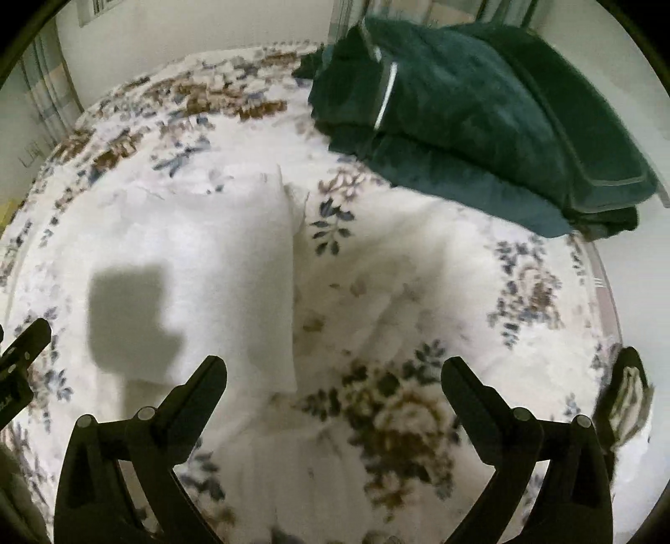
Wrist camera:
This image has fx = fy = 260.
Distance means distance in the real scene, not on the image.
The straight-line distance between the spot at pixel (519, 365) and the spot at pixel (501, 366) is 4.4 cm.
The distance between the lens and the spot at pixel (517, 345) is 31.3 cm.
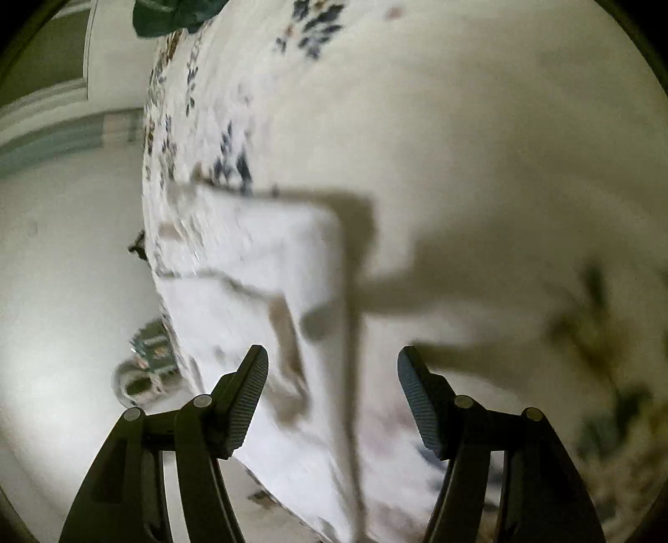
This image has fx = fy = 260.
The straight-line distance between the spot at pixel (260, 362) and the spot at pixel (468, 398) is 8.8 cm.
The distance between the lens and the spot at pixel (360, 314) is 12.9 cm.
